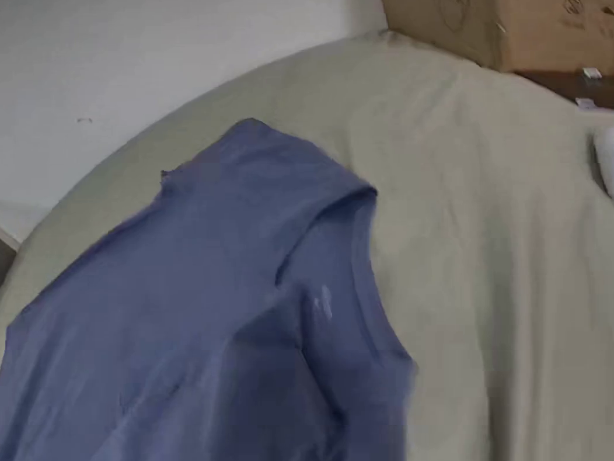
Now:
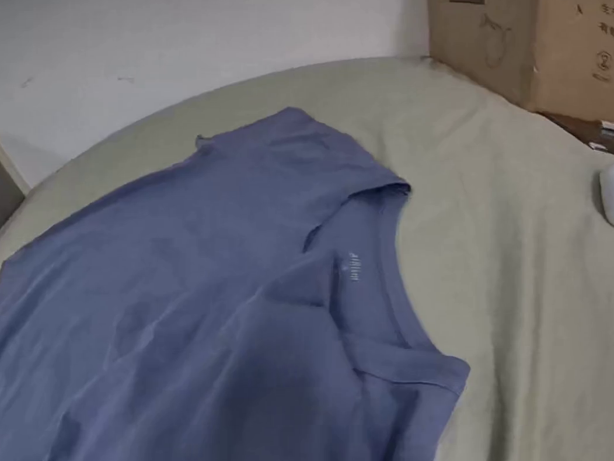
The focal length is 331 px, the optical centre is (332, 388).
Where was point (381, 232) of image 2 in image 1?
[353, 251]
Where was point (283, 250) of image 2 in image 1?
[259, 290]
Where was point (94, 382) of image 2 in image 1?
[106, 453]
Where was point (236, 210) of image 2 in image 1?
[208, 250]
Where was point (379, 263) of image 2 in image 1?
[356, 290]
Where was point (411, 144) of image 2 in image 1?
[375, 140]
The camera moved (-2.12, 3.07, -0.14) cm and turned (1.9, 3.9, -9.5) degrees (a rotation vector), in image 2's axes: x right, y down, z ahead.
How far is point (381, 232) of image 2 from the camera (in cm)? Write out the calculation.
Match in image 1: (353, 251)
Lens distortion: too large to triangulate
Depth ≈ 23.3 cm
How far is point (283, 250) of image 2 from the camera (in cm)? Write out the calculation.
Match in image 1: (259, 290)
Lens distortion: too large to triangulate
Depth ≈ 23.9 cm
